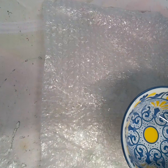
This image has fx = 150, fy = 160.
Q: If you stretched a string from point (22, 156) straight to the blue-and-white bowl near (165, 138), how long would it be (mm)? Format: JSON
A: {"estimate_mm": 203}
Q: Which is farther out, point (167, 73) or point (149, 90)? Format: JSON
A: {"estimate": "point (167, 73)"}
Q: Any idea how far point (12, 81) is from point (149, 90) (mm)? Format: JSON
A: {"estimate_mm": 188}
